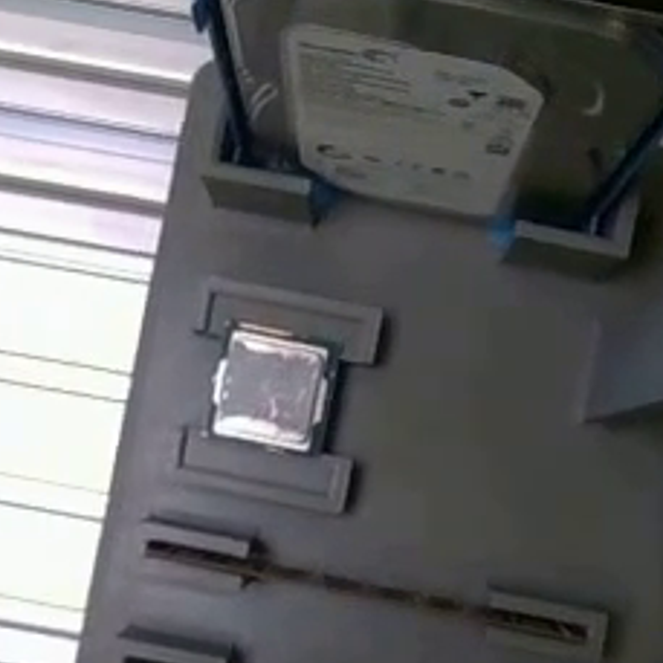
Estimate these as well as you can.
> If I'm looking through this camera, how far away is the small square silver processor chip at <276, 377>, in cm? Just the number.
35.2
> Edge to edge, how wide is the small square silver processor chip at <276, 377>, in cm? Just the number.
3.6
